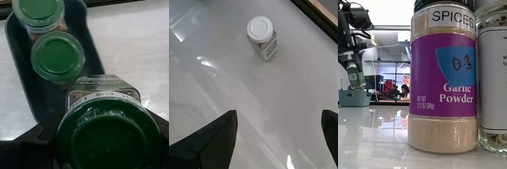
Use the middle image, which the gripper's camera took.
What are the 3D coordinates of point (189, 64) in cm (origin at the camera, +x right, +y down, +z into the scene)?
(-15.5, -4.9, 42.7)

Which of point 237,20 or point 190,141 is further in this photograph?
point 237,20

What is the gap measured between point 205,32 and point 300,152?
14.10 inches

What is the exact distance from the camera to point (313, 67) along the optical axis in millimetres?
374

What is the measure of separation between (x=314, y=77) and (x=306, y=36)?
0.099 metres

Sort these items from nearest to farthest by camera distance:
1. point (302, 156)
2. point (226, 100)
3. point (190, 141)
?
1. point (190, 141)
2. point (302, 156)
3. point (226, 100)

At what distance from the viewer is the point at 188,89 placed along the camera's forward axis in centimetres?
41.5

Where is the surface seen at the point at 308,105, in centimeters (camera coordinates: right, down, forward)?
(11.9, 4.5, 36.1)

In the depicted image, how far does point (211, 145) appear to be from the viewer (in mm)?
68

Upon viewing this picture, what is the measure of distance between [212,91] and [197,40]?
0.137m

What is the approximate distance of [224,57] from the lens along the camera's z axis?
415 millimetres

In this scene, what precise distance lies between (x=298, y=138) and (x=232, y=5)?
35.5 centimetres

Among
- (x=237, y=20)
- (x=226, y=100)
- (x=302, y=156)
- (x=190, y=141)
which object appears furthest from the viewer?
(x=237, y=20)

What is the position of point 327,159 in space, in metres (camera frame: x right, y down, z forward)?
(0.151, 0.152, 0.335)

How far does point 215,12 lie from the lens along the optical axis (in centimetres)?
44.2

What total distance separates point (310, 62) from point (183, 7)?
1.166ft

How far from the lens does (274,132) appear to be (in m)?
0.363

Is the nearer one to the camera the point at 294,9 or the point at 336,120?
the point at 336,120

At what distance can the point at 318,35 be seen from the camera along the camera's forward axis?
385 millimetres

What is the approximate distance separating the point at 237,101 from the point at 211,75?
0.292 feet

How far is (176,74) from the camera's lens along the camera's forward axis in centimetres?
42.8

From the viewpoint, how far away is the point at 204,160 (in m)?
0.063

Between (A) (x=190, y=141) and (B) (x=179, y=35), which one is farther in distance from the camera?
(B) (x=179, y=35)
